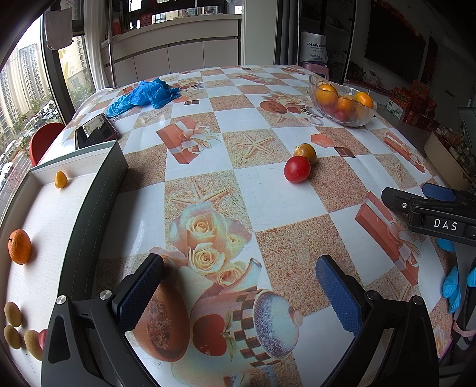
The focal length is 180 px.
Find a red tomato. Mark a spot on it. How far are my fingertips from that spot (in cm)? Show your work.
Where the fingertips would meet: at (239, 251), depth: about 13.1 cm
Red tomato: at (298, 167), depth: about 14.3 cm
Ahead = object depth - fingertip depth = 14.3 - 13.1 = 1.2 cm
Right of the fingertips: about 4.8 cm
Down from the fingertips: about -6.5 cm
Distance = sqrt(ahead^2 + right^2 + down^2) = sqrt(1.2^2 + 4.8^2 + (-6.5)^2) = 8.2 cm
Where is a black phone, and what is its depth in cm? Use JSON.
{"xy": [98, 131], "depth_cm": 21.8}
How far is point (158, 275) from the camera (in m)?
0.10
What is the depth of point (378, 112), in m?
1.80
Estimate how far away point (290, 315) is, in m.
0.09
